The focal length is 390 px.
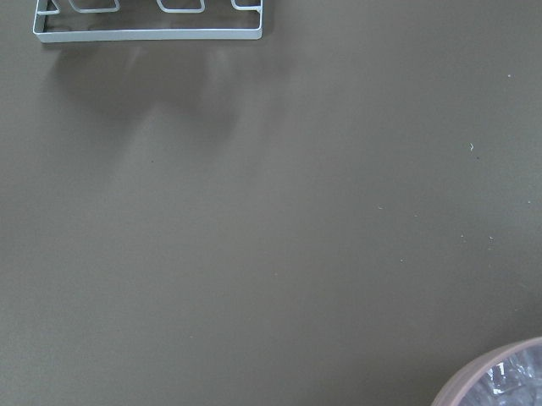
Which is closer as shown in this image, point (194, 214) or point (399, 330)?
point (399, 330)

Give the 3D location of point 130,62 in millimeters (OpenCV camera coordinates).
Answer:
(-140, -143, 392)

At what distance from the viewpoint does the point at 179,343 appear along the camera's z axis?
330 mm

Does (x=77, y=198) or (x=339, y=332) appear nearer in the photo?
(x=339, y=332)

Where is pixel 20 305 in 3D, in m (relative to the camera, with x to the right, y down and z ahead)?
(-0.217, 0.087, 0.340)

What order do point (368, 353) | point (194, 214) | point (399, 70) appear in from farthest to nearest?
point (399, 70) > point (194, 214) > point (368, 353)

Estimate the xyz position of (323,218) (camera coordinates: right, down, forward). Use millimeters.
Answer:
(47, 12, 352)

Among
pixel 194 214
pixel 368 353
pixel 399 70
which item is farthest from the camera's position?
pixel 399 70

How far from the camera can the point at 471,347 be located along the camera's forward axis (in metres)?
0.33

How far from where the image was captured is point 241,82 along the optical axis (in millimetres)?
384

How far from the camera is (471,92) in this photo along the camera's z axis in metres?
0.38

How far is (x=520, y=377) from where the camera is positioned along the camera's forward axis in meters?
0.25

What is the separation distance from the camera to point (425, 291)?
1.102 ft

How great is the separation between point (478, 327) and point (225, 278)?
216 mm

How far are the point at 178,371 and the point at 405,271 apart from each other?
0.686 feet

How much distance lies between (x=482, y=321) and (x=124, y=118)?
14.50 inches

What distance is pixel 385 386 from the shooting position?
0.32 m

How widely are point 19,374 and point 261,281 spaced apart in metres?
0.21

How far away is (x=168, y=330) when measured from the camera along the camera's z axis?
33.3 centimetres

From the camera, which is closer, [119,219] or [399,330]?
[399,330]

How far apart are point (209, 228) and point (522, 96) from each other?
1.056 feet

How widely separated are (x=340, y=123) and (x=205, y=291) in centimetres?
19.8

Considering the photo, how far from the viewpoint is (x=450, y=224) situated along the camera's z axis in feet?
1.14
